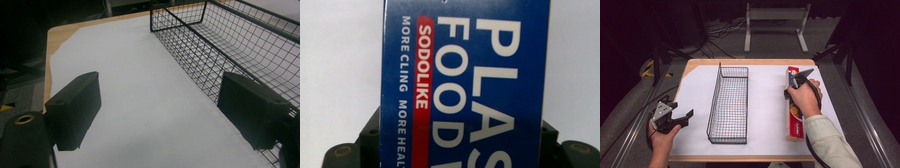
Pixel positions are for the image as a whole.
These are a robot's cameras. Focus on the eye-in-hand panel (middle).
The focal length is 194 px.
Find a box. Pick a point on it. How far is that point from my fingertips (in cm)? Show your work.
Where the fingertips would meet: at (448, 110), depth ≈ 11.2 cm
Box: at (465, 100), depth ≈ 6.5 cm
Forward = object depth - fingertip depth = 6.5 - 11.2 = -4.7 cm
Right of the fingertips ≈ 0.2 cm
Down from the fingertips ≈ -0.6 cm
Straight-line distance = √(forward² + right² + down²) = √((-4.7)² + 0.2² + (-0.6)²) = 4.7 cm
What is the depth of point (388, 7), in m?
0.062
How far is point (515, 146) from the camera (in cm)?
6.6
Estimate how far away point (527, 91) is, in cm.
6.4
